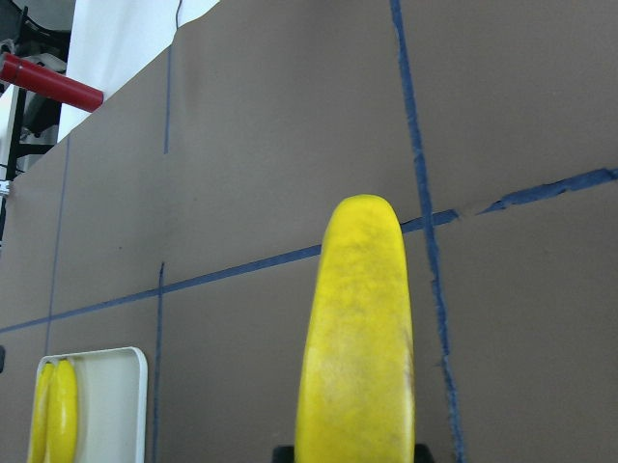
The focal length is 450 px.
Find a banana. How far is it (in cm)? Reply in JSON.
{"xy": [354, 417], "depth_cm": 12.1}
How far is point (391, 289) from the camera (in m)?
0.141
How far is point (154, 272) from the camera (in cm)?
62.8
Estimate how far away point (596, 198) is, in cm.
28.4
